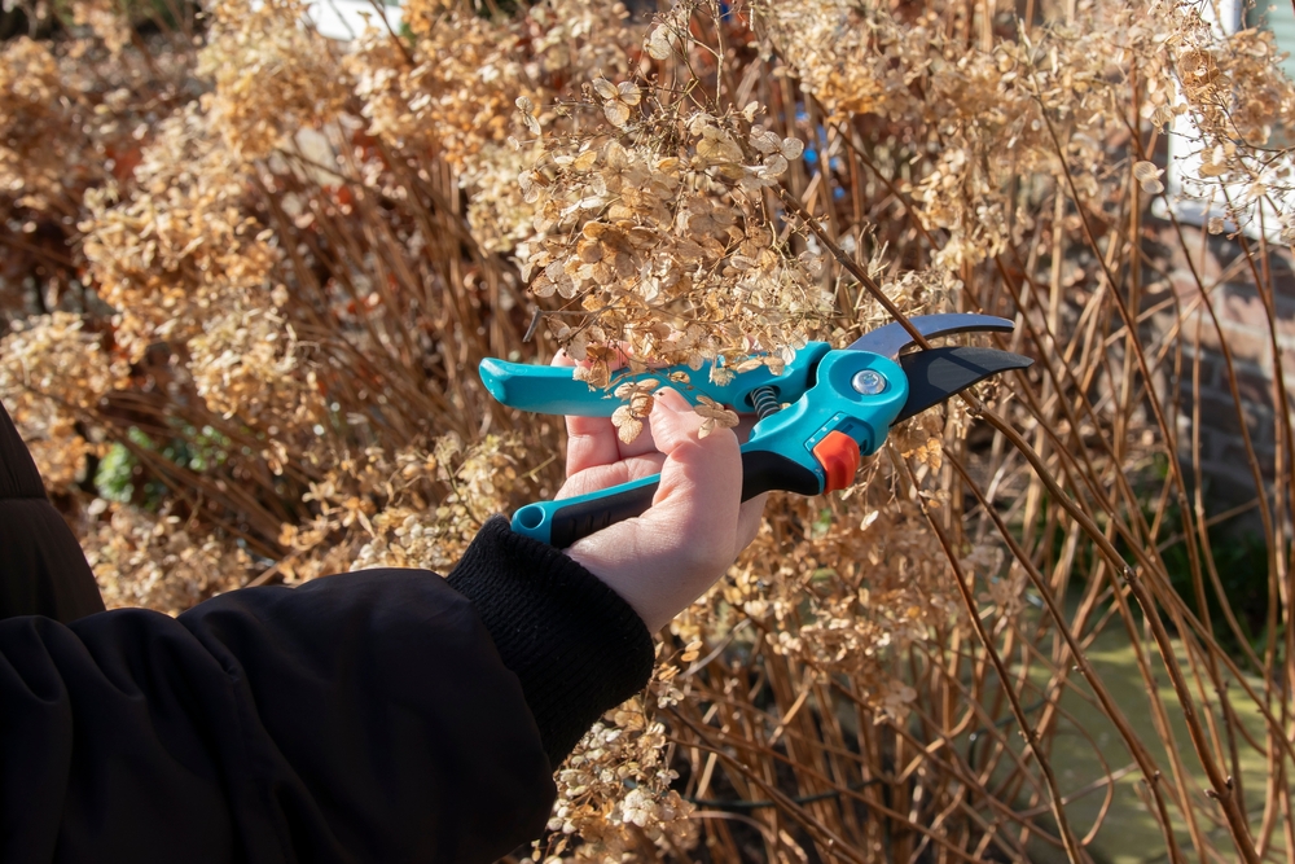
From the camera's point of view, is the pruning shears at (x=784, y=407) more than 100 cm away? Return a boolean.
False

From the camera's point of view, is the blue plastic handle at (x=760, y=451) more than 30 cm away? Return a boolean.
True

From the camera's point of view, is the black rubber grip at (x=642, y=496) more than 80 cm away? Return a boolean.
False

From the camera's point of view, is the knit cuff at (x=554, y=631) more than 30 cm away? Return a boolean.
True

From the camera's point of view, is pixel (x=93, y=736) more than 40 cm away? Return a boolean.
True

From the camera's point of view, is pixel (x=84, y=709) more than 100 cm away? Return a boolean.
False

